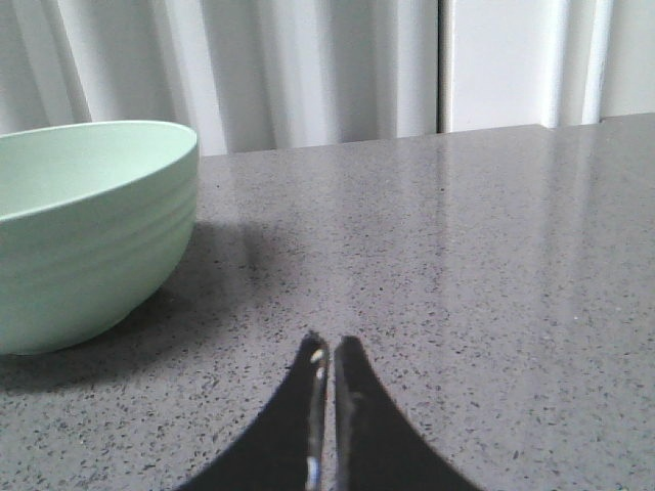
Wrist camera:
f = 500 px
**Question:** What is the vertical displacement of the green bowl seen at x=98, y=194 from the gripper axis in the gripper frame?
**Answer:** You need 1.2 centimeters up.

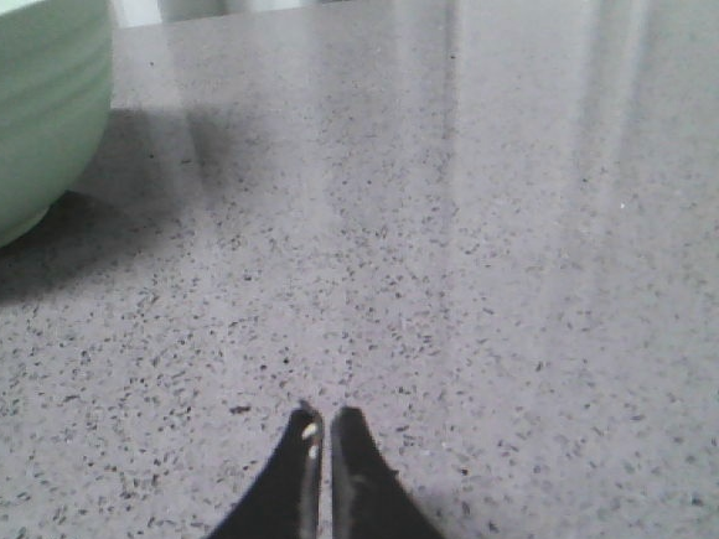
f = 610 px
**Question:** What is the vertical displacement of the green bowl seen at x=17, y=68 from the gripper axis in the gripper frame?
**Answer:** You need 6.7 centimeters up.

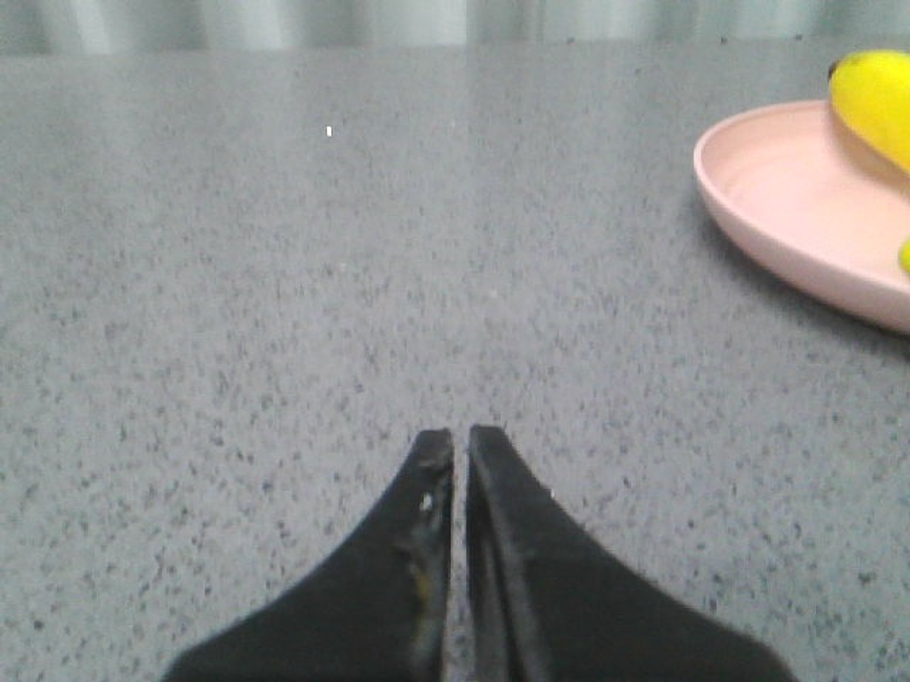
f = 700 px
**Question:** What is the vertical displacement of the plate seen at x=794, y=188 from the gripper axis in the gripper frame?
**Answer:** You need 1.0 centimeters up.

